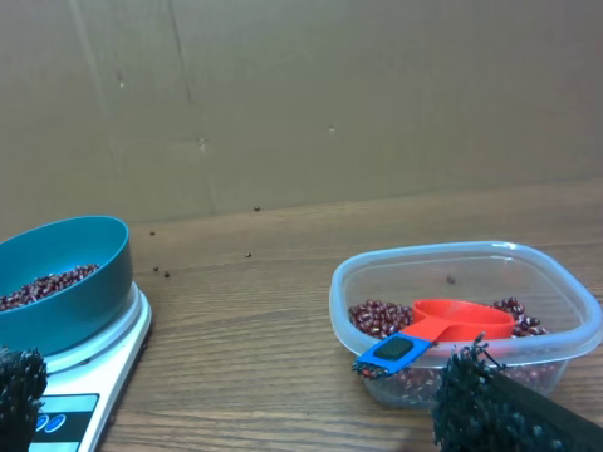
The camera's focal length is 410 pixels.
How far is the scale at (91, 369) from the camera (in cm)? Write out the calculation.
Real size ≈ 6.6 cm
Edges: (54, 354), (124, 387)
Size in pixels = √((124 - 54)² + (387 - 354)²) = 77 px
Distance = focal length × real size / size in pixels = 410 × 6.6 / 77 = 35.1 cm
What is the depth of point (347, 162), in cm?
59.0
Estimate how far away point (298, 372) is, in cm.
33.3
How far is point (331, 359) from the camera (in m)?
0.337
